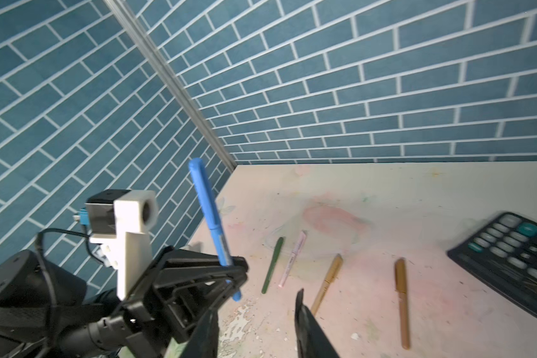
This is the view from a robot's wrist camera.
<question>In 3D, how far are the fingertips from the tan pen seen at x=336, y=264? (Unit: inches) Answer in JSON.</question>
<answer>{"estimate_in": 16.5}</answer>
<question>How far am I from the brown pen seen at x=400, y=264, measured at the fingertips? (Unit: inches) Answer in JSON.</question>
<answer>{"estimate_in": 16.7}</answer>
